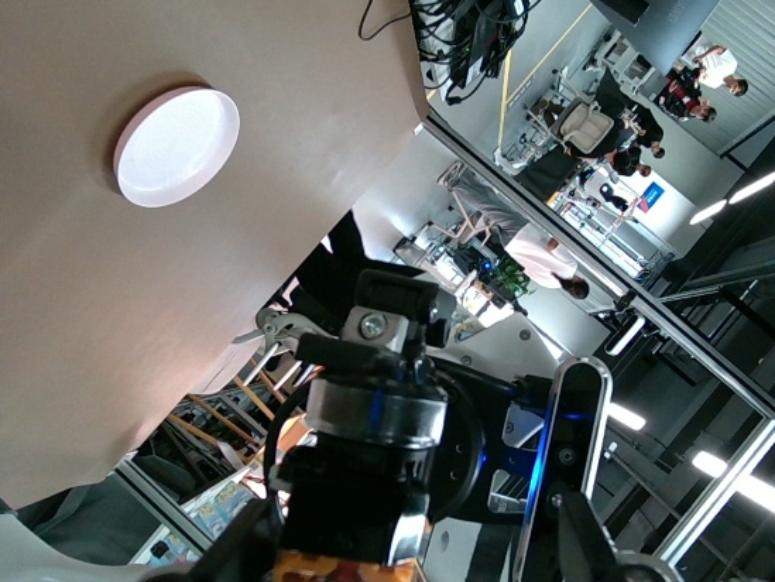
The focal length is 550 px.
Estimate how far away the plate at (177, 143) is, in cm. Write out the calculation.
Physical size ≈ 18.4 cm
Opposite edges: (125, 196), (226, 95)
Size in pixels = √((226 - 125)² + (196 - 95)²) = 143 px
Depth = focal length × physical size / size in pixels = 550 × 18.4 / 143 = 70.8 cm
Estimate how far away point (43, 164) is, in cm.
58.0
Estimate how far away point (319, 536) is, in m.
0.14
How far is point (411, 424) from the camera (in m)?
0.16
